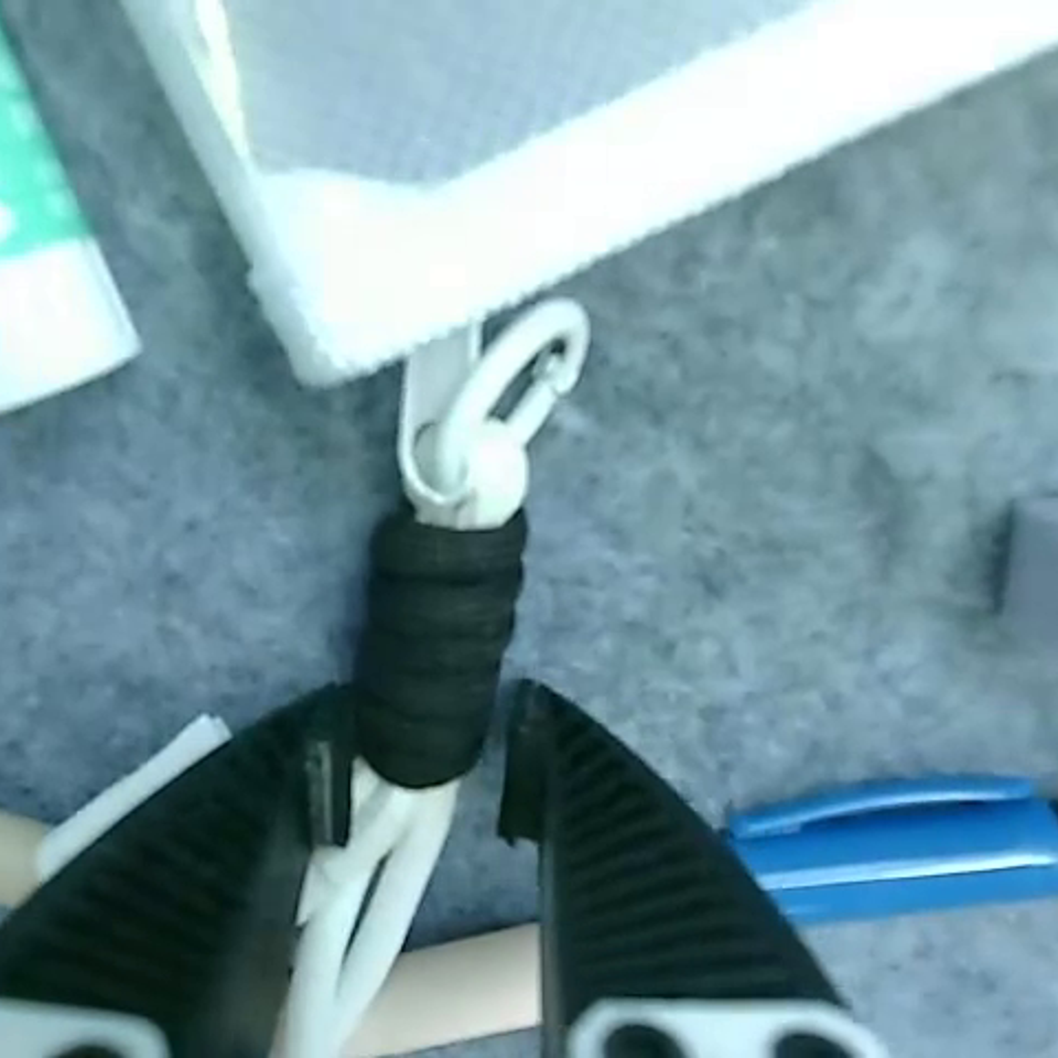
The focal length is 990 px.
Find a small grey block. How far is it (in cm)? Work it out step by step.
Pixel: (1056, 585)
Endpoints: (1048, 499), (1048, 655)
Size in the image = 655 - 499 = 156 px
True size: about 1.7 cm
Distance from the camera = focal length * true size / size in the image = 990 * 1.7 / 156 = 10.8 cm
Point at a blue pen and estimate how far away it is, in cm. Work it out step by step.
Pixel: (902, 847)
Endpoints: (908, 782), (923, 909)
Size in the image = sqrt((923 - 908)^2 + (909 - 782)^2) = 128 px
True size: about 1.5 cm
Distance from the camera = focal length * true size / size in the image = 990 * 1.5 / 128 = 11.6 cm
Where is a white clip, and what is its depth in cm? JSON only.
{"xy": [488, 413], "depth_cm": 11.0}
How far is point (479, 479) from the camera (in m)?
0.106
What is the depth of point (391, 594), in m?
0.110
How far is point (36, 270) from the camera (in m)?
0.092
